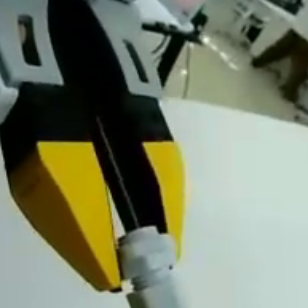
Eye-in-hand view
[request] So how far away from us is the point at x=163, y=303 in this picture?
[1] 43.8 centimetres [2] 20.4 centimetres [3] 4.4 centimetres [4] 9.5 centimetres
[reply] [4] 9.5 centimetres
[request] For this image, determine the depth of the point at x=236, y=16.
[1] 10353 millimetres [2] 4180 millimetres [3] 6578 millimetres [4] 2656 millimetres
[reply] [2] 4180 millimetres
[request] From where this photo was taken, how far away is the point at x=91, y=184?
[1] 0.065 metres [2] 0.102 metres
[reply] [2] 0.102 metres
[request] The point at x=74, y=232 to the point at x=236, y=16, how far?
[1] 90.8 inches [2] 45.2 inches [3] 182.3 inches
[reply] [3] 182.3 inches
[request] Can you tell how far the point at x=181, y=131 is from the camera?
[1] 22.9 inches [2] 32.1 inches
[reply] [1] 22.9 inches
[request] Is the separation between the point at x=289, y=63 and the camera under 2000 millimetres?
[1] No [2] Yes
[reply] [1] No
